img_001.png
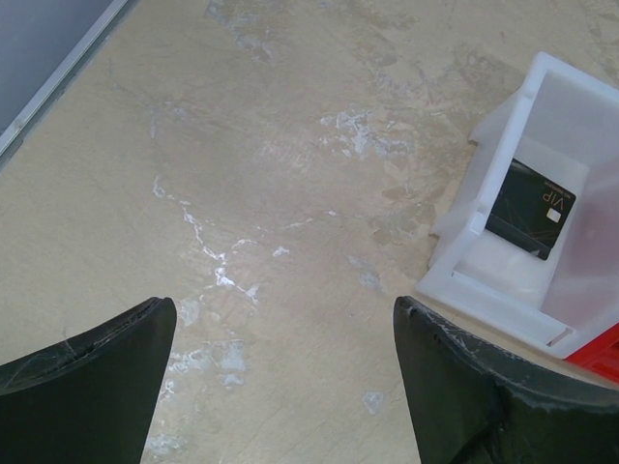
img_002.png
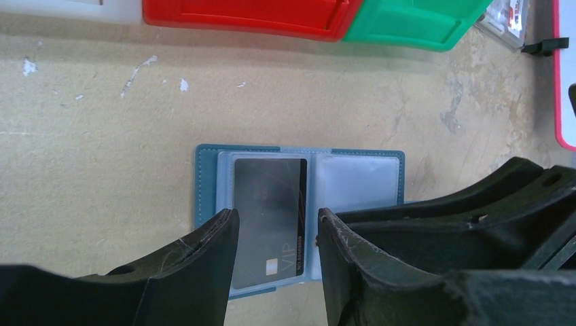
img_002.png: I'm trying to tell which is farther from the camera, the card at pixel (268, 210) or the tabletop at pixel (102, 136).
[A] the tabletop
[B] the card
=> B
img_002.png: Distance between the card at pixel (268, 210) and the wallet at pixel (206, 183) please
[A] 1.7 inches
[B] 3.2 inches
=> A
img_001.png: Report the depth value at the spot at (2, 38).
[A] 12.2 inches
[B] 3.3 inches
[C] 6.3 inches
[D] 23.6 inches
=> A
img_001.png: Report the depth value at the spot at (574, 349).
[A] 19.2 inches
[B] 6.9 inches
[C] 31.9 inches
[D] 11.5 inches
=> D
